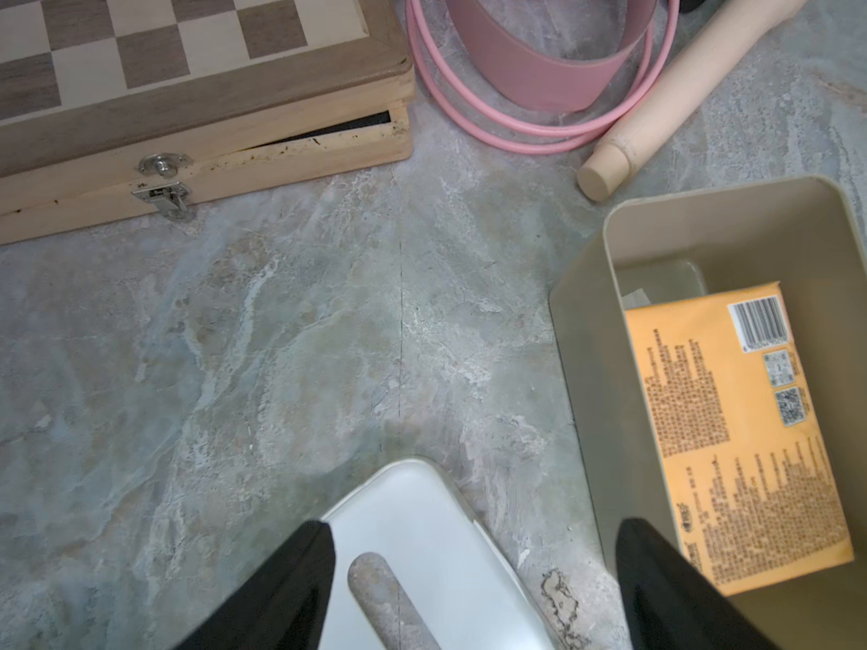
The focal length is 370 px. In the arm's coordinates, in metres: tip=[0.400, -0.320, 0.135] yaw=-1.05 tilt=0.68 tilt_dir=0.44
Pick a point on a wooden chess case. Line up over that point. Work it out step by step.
Wooden chess case: pixel (302, 116)
Going straight down, the gripper lands at: (461, 469)
Offset right in the picture: about -0.090 m
Offset up in the picture: about 0.179 m
Picture right, in the arm's axes = (cos(yaw), sin(yaw)) = (cos(-1.05), sin(-1.05)) = (0.498, -0.867)
Picture up, in the arm's axes = (-sin(yaw), cos(yaw)) = (0.867, 0.498)
Move = offset right * picture right + offset up * picture up = -0.090 * (0.498, -0.867) + 0.179 * (0.867, 0.498) = (0.110, 0.167) m
Goal = tip + move = (0.400, -0.320) + (0.110, 0.167) = (0.510, -0.153) m
Length of the move = sqrt(0.110^2 + 0.167^2) = 0.200 m
Lined up to begin with (within 0.02 m)? 0.200 >= 0.02, so no
